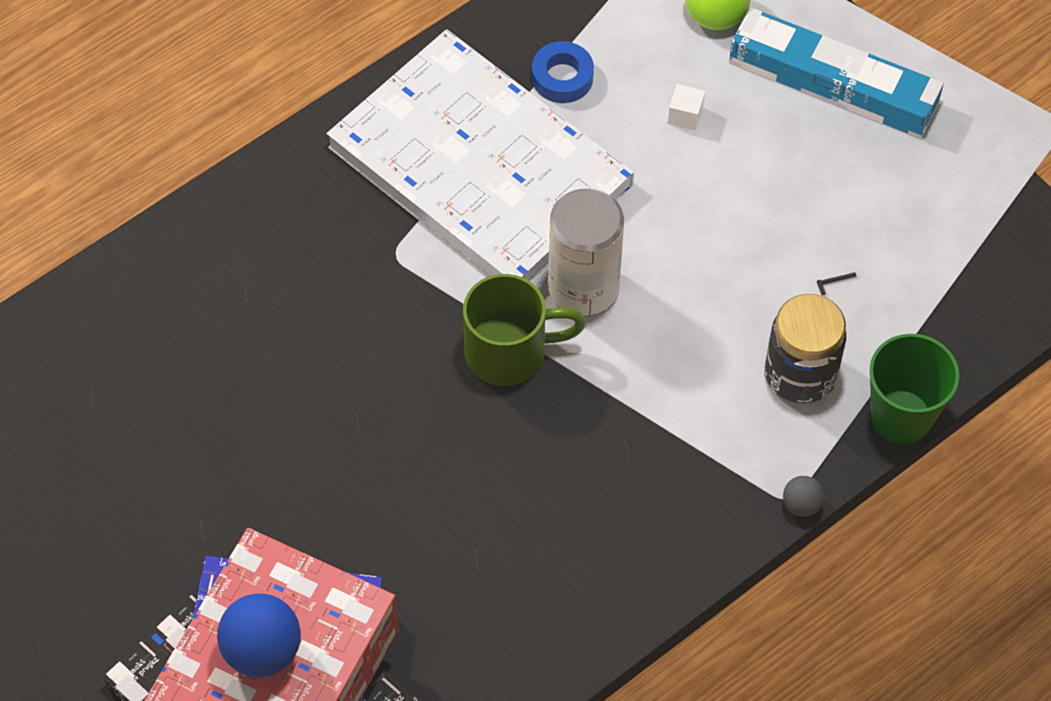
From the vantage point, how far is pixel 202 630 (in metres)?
2.087

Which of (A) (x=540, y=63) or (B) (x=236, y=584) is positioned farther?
(A) (x=540, y=63)

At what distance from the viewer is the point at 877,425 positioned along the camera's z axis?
2.299 m

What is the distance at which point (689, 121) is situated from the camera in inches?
96.70

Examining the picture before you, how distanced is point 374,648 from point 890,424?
508 mm

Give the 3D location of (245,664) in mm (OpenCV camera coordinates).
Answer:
(-221, 247, 2024)

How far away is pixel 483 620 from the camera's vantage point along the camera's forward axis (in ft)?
7.288

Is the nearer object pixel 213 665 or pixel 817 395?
pixel 213 665

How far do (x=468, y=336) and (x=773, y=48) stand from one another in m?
0.439

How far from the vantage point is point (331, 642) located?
6.832 ft

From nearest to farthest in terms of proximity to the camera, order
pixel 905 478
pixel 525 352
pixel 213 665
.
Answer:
pixel 213 665, pixel 525 352, pixel 905 478

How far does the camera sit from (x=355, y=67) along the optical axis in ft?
11.648

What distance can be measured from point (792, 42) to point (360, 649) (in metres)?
0.772

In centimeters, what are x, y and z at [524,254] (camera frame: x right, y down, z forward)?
(-0.1, -8.9, 236.9)

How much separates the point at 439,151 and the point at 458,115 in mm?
45

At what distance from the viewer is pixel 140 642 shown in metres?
2.190

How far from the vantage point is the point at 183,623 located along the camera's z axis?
2198mm
